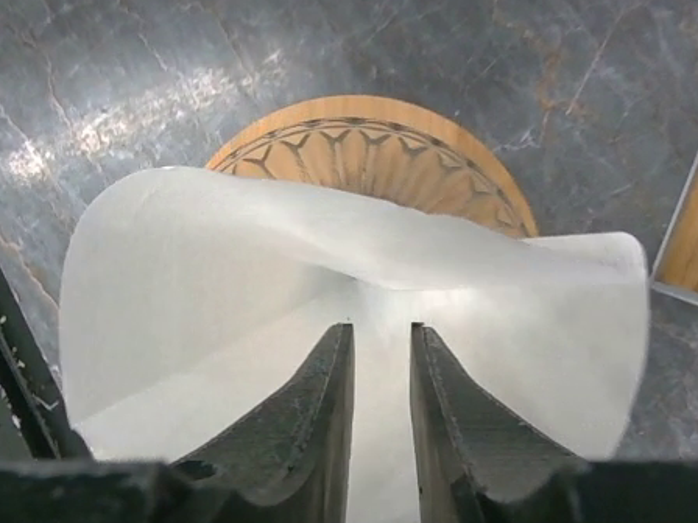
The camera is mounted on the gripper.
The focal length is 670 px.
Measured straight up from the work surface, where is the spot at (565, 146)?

0.0 cm.

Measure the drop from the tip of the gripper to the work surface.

20.8 cm.

